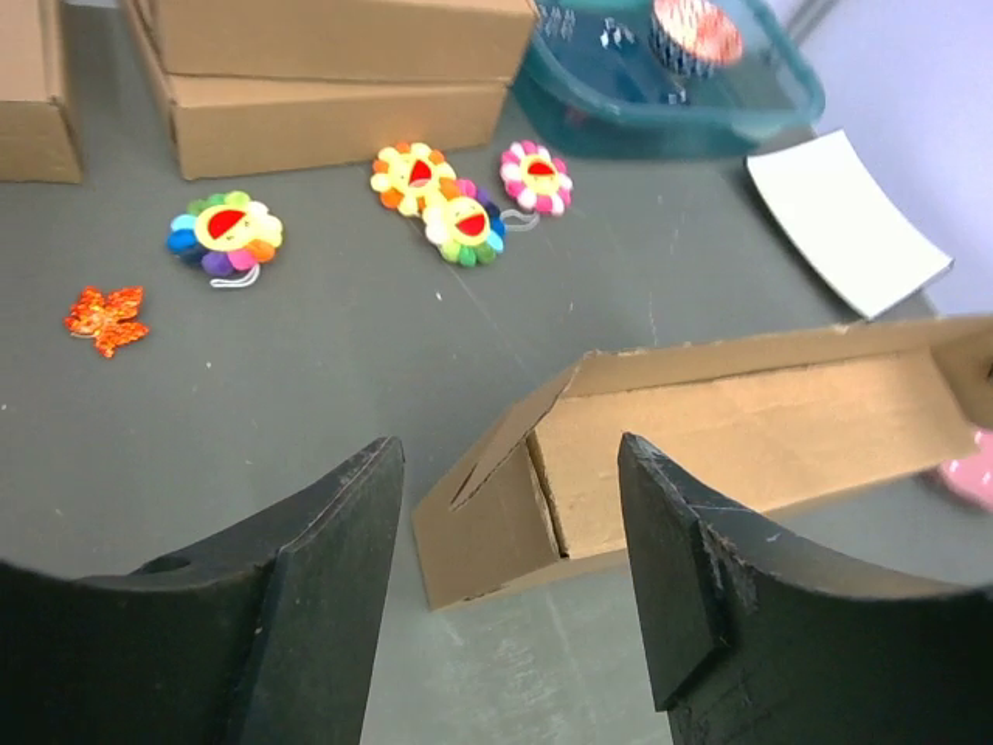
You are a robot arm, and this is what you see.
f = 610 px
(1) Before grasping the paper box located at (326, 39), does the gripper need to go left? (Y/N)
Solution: Y
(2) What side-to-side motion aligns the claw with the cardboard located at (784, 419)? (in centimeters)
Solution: 12.5 right
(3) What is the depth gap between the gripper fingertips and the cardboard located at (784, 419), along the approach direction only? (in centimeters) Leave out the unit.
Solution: 8.0
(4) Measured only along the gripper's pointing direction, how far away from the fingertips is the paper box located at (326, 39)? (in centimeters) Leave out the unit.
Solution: 35.0
